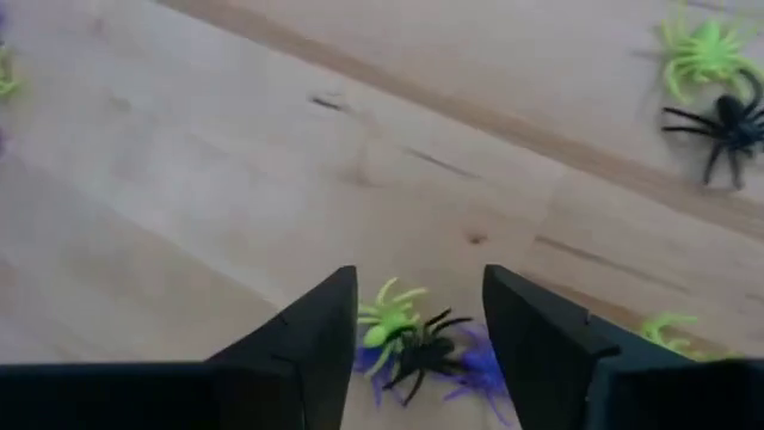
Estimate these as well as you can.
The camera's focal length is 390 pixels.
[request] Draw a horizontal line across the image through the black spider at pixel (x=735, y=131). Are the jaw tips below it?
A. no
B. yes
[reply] B
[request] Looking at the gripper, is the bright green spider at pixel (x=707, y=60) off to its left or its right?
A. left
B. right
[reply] B
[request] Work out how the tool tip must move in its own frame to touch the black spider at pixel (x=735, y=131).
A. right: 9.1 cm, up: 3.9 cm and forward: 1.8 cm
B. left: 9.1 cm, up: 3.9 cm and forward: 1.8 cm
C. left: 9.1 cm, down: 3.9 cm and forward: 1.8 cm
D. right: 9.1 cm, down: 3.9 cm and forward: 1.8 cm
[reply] A
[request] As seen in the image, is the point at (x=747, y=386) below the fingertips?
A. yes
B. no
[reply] A
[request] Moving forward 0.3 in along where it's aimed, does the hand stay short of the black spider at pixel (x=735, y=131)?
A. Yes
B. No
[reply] A
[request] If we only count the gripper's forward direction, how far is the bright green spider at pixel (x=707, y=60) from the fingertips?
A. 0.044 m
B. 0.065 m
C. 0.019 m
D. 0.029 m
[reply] D
